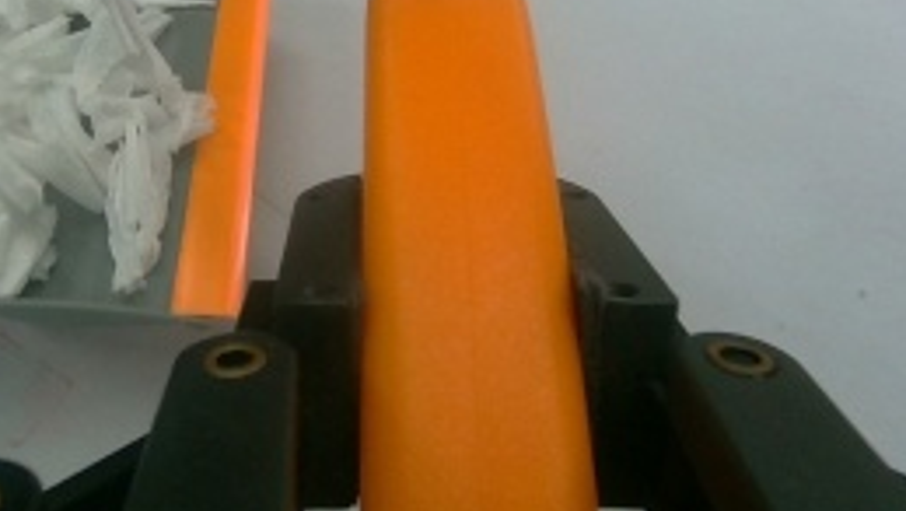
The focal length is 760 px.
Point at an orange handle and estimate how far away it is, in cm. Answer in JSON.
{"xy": [473, 481], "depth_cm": 7.2}
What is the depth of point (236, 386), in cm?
6.9
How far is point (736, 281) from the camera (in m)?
0.222
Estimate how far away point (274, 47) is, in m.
0.323
